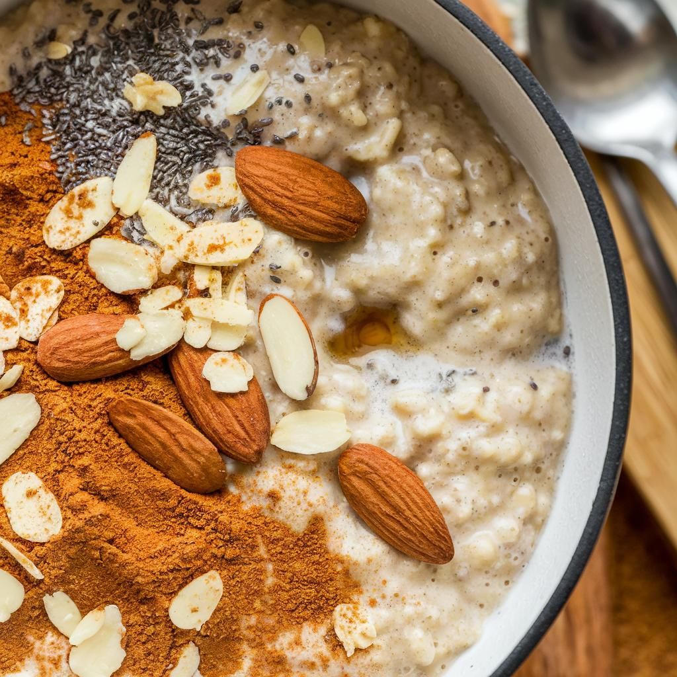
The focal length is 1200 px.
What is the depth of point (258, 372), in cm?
20.5
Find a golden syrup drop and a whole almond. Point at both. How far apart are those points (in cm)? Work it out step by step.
Golden syrup drop: pixel (367, 331), depth ≈ 21.8 cm
Whole almond: pixel (86, 348), depth ≈ 19.8 cm
Gap across the image ≈ 4.7 cm
Depth gap = 21.8 − 19.8 = 2.0 cm
Distance = √(gap across the image² + depth gap²) = √(4.7² + 2.0²) = 5.1 cm
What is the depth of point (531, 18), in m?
0.24
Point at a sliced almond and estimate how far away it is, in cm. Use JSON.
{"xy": [288, 346], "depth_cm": 20.1}
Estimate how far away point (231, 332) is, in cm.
20.2
